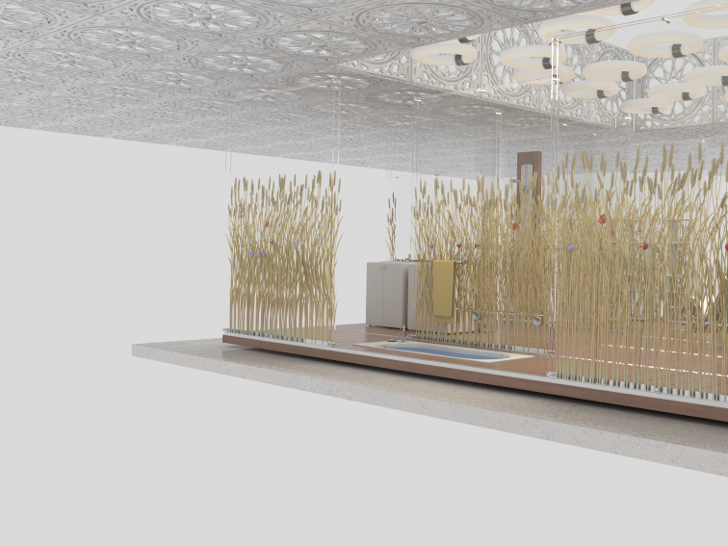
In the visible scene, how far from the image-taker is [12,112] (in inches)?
476

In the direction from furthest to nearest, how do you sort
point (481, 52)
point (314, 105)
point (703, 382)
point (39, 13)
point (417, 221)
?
point (481, 52), point (417, 221), point (314, 105), point (39, 13), point (703, 382)

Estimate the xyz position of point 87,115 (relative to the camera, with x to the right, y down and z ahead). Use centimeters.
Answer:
(-393, -225, 1213)

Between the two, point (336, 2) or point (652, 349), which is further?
point (336, 2)

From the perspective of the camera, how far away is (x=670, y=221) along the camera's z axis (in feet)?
19.0

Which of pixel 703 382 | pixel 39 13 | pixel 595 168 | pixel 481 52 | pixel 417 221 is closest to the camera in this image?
pixel 703 382

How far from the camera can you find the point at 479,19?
669cm

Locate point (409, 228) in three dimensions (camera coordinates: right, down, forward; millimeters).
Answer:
(587, -569, 10930)

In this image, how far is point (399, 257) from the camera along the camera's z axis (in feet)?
36.3

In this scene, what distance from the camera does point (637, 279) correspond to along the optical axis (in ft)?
19.6

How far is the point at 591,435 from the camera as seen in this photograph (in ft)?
18.0

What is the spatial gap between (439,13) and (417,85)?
113 inches

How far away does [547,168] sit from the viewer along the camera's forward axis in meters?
7.98

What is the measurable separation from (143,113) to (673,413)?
27.7 ft

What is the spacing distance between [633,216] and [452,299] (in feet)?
9.79

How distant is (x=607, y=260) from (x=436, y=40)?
101 inches

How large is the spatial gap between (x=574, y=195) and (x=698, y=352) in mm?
1455

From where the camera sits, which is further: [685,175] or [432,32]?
[432,32]

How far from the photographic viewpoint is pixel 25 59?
851 cm

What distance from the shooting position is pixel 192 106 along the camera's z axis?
11.2m

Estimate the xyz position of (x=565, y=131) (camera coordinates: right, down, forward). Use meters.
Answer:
(1.52, -1.07, 6.38)

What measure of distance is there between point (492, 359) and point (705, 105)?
292 cm
